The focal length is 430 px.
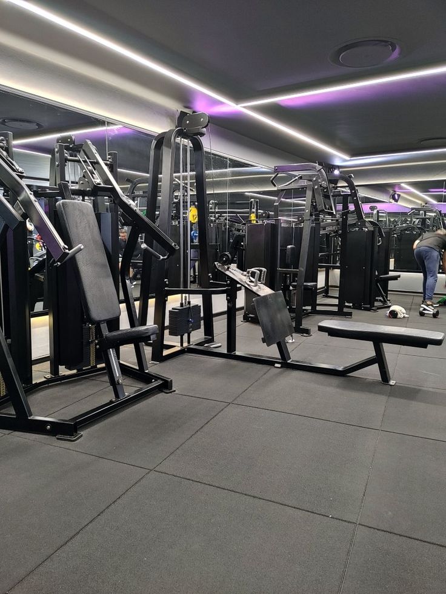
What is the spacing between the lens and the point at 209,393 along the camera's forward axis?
10.8 ft

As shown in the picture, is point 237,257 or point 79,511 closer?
point 79,511

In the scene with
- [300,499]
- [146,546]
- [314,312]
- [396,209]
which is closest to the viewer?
[146,546]

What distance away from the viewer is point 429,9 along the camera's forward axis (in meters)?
3.21

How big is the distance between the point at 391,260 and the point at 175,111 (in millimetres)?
6579

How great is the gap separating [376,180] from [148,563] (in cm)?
1000

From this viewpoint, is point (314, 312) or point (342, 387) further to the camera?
point (314, 312)

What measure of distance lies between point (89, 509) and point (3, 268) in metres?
1.86

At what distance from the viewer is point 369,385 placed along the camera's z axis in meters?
3.50

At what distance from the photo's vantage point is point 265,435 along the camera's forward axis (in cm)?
259

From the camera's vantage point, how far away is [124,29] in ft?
11.9

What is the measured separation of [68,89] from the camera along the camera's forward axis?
411 centimetres

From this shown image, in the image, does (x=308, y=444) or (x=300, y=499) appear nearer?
(x=300, y=499)

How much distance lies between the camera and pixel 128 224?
3.31 m

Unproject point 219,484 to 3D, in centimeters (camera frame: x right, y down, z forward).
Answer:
(-2, 90, 206)

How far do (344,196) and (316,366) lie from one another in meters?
3.46

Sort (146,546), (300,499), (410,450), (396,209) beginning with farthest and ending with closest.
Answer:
(396,209), (410,450), (300,499), (146,546)

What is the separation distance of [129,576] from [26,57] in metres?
4.05

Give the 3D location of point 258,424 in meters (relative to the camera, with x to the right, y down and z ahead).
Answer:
(0.23, 0.82, 2.73)

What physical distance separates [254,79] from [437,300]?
20.7 feet

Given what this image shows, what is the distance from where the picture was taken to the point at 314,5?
316cm

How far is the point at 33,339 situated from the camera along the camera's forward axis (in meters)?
4.16

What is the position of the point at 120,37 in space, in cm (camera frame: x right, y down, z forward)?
(-90, -228, 376)
